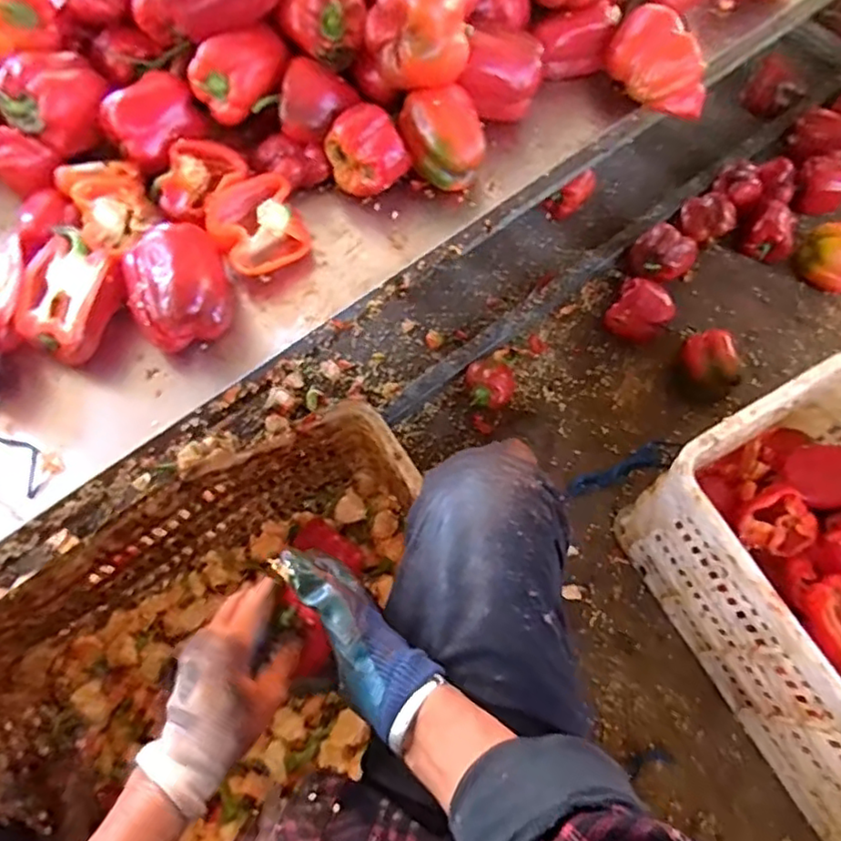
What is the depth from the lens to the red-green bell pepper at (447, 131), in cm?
67.4
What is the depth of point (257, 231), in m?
0.64
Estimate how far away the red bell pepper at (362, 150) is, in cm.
66.8
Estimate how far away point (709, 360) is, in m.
0.95
